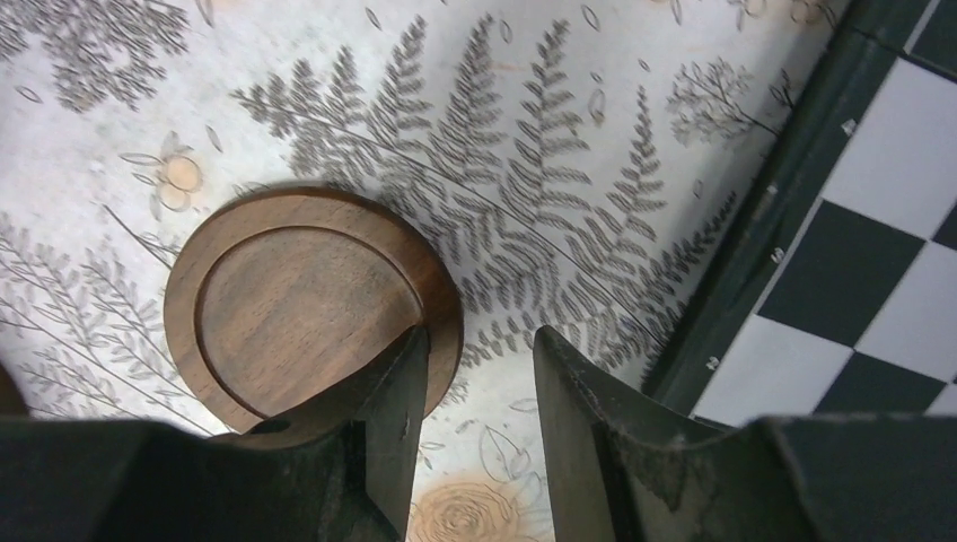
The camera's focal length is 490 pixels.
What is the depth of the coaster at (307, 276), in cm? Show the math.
Physical size: about 8.9 cm
Edges: (164, 320), (456, 291)
Size in the image = sqrt((456 - 164)^2 + (320 - 291)^2) = 293 px
Distance from the camera = focal length * physical size / size in the image = 490 * 8.9 / 293 = 14.9 cm
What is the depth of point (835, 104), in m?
0.119
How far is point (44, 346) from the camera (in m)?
0.152
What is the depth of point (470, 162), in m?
0.140
